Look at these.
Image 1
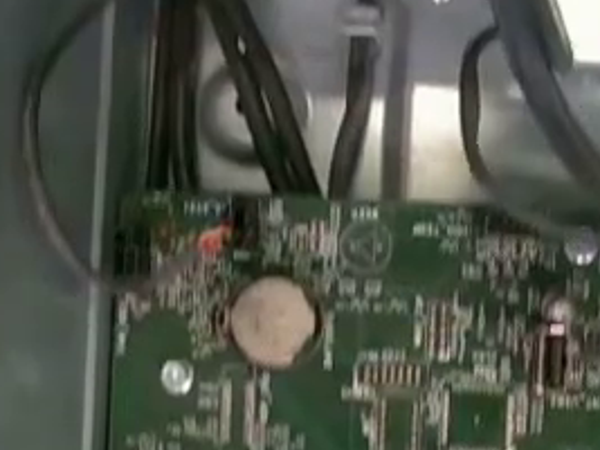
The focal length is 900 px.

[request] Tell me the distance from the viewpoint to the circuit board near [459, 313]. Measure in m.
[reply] 0.206 metres
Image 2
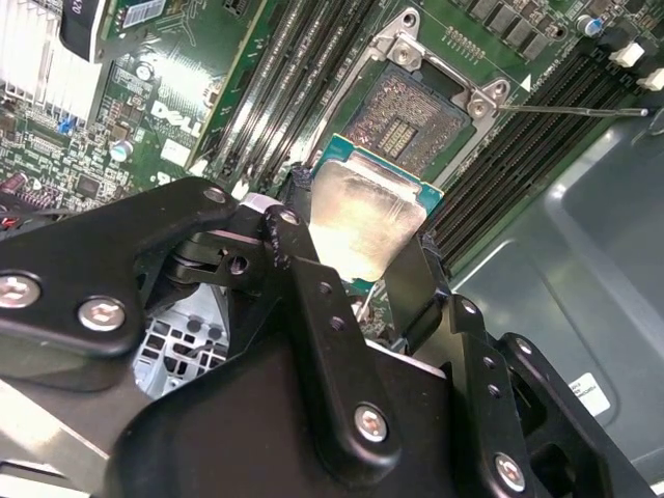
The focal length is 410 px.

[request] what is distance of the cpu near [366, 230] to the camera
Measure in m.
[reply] 0.147 metres
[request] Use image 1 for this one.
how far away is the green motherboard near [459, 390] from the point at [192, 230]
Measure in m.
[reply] 0.074 metres
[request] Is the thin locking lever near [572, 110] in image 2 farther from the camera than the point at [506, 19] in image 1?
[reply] yep
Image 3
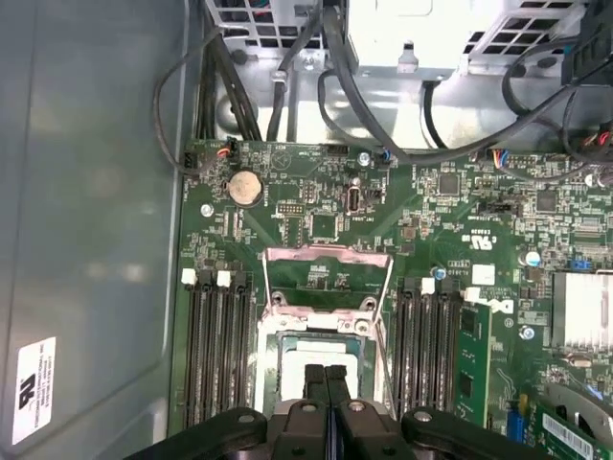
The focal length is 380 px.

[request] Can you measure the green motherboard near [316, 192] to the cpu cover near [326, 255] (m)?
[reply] 0.039 metres
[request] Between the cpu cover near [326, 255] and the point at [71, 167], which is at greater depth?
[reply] the cpu cover near [326, 255]
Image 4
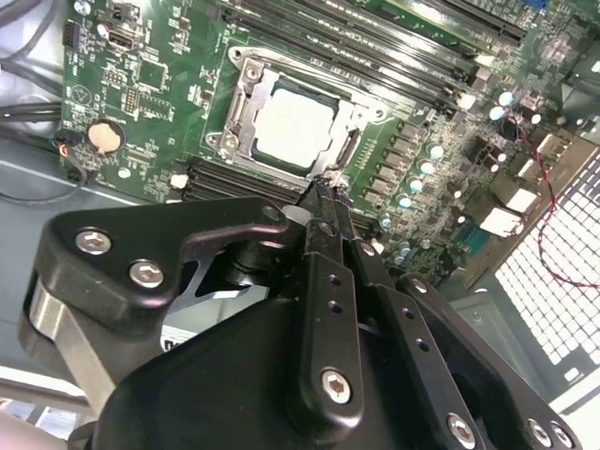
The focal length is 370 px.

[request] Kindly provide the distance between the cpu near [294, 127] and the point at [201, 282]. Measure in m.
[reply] 0.153 metres
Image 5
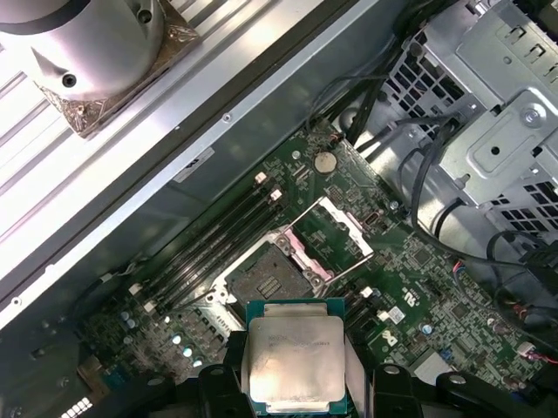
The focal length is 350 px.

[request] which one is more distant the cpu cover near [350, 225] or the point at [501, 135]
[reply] the cpu cover near [350, 225]
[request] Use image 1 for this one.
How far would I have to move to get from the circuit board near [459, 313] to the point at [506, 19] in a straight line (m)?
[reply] 0.084 metres
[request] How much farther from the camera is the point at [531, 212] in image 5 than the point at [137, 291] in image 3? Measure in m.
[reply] 0.095 metres
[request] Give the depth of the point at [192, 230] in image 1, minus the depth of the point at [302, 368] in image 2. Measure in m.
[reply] 0.150 metres
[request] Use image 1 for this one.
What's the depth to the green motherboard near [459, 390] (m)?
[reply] 0.204 metres
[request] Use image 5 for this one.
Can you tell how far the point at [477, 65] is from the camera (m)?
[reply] 0.242 metres
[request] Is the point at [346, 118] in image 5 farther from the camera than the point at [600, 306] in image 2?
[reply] yep
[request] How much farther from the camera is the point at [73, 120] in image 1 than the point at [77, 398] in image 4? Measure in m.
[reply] 0.055 metres
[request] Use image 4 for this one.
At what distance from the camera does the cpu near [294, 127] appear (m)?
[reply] 0.232 metres
